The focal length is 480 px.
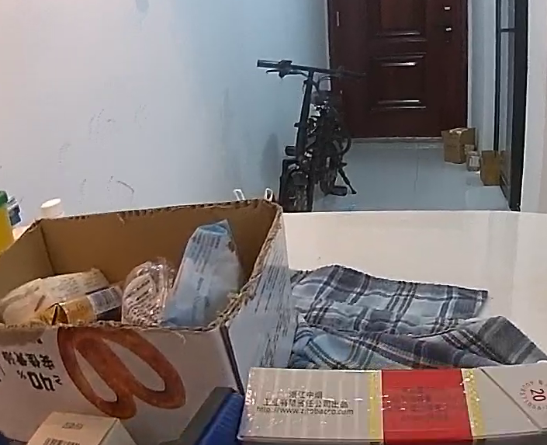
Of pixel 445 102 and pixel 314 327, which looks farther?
pixel 445 102

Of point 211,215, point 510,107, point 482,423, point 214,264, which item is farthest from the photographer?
point 510,107

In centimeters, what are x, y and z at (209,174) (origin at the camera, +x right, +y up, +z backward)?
(-26.5, 19.6, -194.5)

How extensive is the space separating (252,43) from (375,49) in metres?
1.940

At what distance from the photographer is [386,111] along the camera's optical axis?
4062 mm

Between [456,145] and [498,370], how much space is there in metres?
3.473

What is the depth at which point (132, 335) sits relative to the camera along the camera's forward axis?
0.627 ft

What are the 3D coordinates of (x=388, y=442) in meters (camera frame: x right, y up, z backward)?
(0.024, -0.049, -0.097)

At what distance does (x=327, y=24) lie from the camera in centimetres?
392.4

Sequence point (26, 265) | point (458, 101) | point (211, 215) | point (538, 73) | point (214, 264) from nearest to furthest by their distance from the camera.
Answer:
point (214, 264)
point (211, 215)
point (26, 265)
point (538, 73)
point (458, 101)

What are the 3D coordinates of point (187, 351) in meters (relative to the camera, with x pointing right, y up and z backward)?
(-0.036, -0.050, -0.186)

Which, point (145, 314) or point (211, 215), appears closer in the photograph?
point (145, 314)

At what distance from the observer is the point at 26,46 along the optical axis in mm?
964

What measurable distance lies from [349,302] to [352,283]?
2.7 cm

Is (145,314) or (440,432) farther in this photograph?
(145,314)

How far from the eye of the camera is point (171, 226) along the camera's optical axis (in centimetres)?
31.6

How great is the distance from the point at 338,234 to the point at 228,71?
1.752 m

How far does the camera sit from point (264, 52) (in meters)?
2.520

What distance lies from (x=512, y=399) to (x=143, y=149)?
1.489 meters

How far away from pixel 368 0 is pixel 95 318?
13.429ft

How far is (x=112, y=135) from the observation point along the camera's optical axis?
1.320 meters

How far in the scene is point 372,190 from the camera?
2921 mm

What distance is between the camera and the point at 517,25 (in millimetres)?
2112
